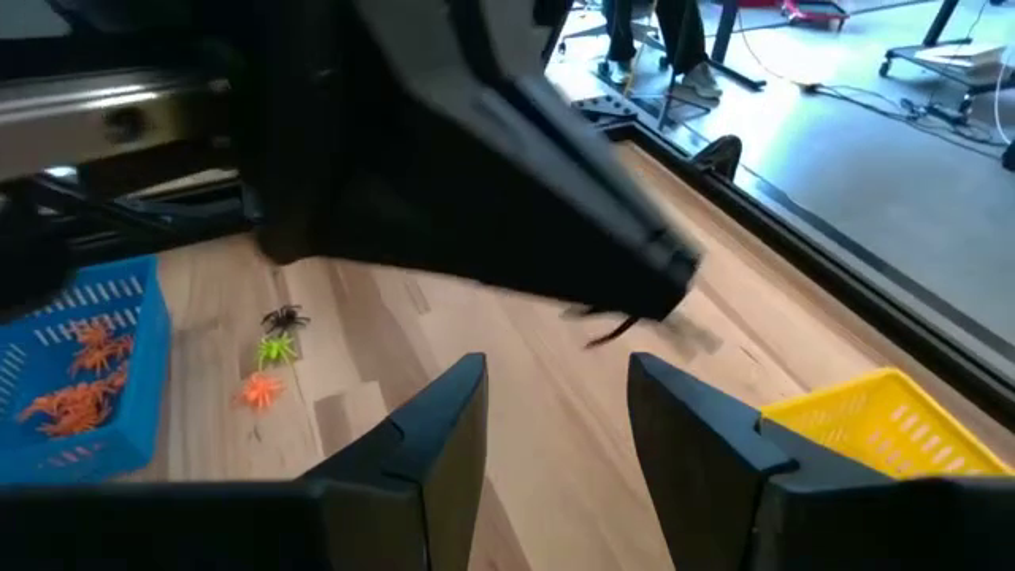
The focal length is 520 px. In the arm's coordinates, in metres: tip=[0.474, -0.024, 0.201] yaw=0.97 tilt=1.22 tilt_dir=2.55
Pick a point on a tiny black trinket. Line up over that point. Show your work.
Tiny black trinket: at (611, 332)
Spot straight below the gripper: (569, 374)
Offset right in the picture ≈ 0.055 m
Offset up in the picture ≈ 0.203 m
Picture right, in the arm's axes = (cos(yaw), sin(yaw)) = (cos(0.97), sin(0.97)) = (0.565, 0.825)
Picture up, in the arm's axes = (-sin(yaw), cos(yaw)) = (-0.825, 0.565)
Move = offset right × picture right + offset up × picture up = 0.055 × (0.565, 0.825) + 0.203 × (-0.825, 0.565) = (-0.136, 0.160) m
Goal = tip + move = (0.474, -0.024) + (-0.136, 0.160) = (0.338, 0.136) m
Distance to move = √((-0.136)² + 0.160²) = 0.210 m
Already lined up (within 0.02 m)? 0.210 ≥ 0.02, so no
